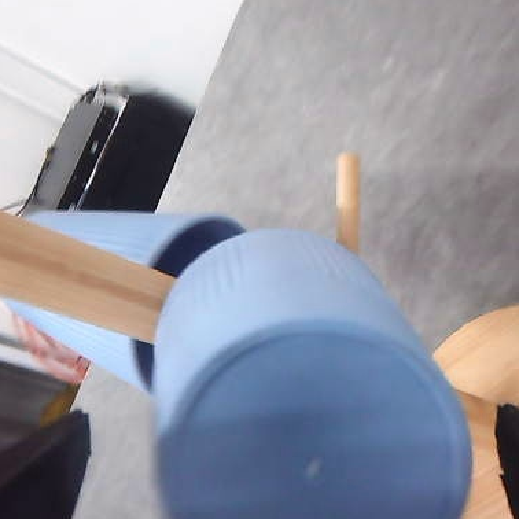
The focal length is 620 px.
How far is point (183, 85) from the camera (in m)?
1.558
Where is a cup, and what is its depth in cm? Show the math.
Position in the image: (313, 442)
Edge pixels: (155, 423), (461, 412)
Span in the image = sqrt((461 - 155)^2 + (423 - 412)^2) = 306 px
Real span ≈ 5.3 cm
Distance from the camera = focal length * real span / span in the image = 620 * 5.3 / 306 = 10.7 cm
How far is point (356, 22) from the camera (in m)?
0.649
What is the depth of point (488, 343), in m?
0.364
